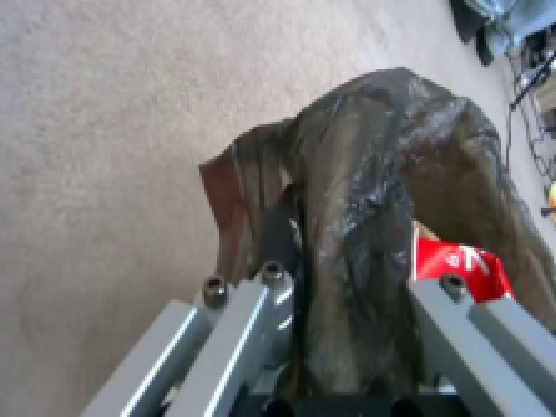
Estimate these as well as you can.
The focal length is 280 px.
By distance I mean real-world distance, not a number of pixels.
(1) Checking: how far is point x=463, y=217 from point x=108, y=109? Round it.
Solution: 36 cm
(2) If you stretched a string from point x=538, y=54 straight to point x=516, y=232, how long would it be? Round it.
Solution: 200 cm
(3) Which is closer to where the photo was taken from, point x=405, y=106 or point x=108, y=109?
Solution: Point x=405, y=106
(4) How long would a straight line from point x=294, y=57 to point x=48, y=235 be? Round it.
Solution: 43 cm
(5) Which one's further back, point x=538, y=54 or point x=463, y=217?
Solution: Point x=538, y=54
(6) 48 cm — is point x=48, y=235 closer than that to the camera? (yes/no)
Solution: Yes
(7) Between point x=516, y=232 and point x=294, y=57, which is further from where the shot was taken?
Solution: Point x=294, y=57
